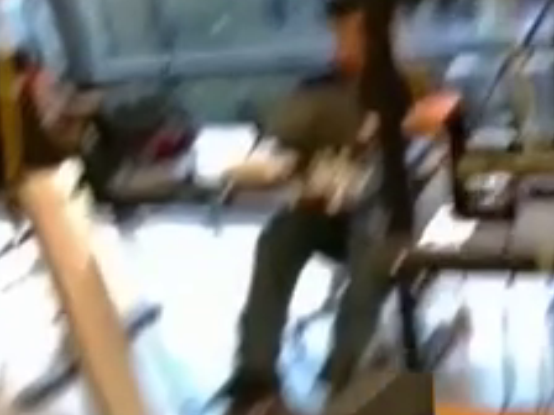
From the viewpoint of this photo, the spot at [152, 171] is 9.1 feet away.
The vector from the spot at [16, 25] to the spot at [144, 62] has a length of 2.3 feet.
The spot at [144, 62] is more remote from the camera than the spot at [414, 394] by 13.5 feet.
The z-distance from the camera to the spot at [30, 233] is 8.1 feet.
Weighing the spot at [16, 25] against the spot at [95, 265] for camera distance, the nearer is the spot at [95, 265].
